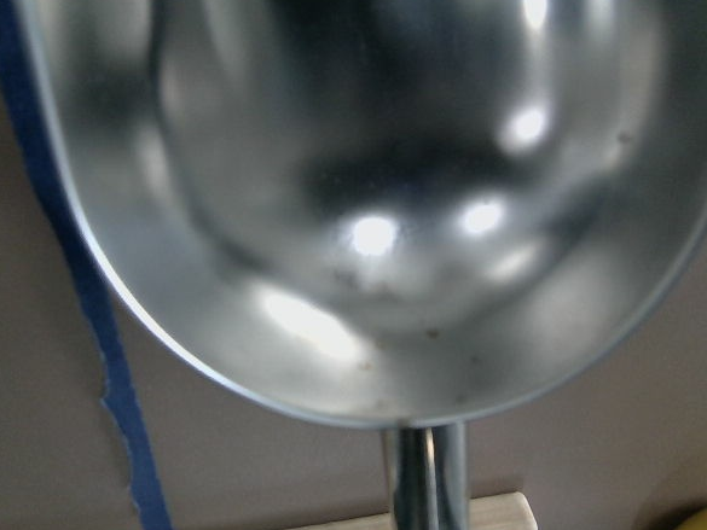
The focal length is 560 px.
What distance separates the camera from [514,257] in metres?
0.133

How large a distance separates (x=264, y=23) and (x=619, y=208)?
0.090 metres

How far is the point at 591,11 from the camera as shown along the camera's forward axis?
0.114 m

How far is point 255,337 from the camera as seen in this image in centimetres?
12.1

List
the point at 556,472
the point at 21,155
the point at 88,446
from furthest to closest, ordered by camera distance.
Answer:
the point at 556,472, the point at 88,446, the point at 21,155

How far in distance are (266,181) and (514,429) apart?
5.12 inches

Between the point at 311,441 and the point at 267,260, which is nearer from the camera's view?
the point at 267,260

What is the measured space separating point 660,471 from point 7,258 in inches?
9.61

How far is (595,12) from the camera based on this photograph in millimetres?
114

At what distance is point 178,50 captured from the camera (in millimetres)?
107

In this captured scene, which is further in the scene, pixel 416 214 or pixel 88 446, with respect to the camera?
pixel 88 446

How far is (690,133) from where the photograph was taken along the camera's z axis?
126 mm

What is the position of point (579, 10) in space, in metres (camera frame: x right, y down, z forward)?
(0.046, -0.052, 0.113)

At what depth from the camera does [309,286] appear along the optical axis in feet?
0.423

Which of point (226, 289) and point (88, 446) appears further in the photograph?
point (88, 446)

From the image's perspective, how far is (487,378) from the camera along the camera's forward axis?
0.124 m

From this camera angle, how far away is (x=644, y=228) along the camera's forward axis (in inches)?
5.22

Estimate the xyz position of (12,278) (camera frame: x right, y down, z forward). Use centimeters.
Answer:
(-8.0, 0.3, 13.2)

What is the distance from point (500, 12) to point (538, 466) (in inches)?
6.62

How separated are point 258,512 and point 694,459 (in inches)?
6.95

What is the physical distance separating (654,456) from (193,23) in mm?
225

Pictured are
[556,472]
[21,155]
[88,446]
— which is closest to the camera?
[21,155]

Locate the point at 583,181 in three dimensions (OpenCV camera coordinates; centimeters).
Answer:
(5.4, -2.0, 13.1)
